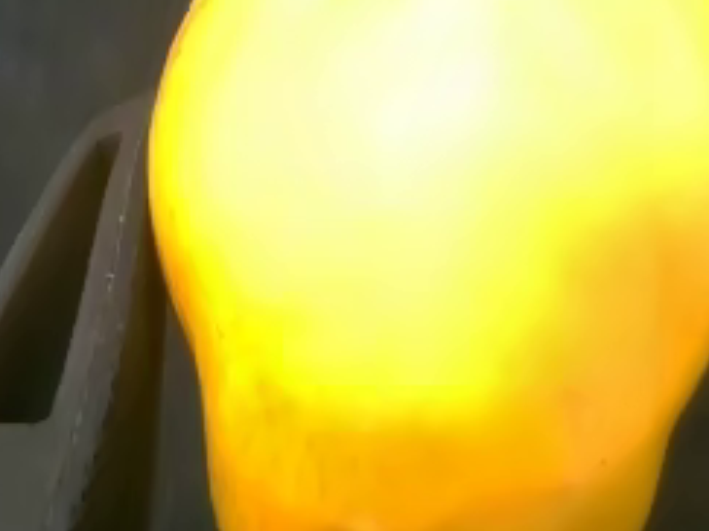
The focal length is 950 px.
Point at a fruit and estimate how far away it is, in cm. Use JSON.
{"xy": [462, 234], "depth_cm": 7.3}
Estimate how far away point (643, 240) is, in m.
0.079
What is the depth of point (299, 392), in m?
0.074
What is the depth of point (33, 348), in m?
0.094
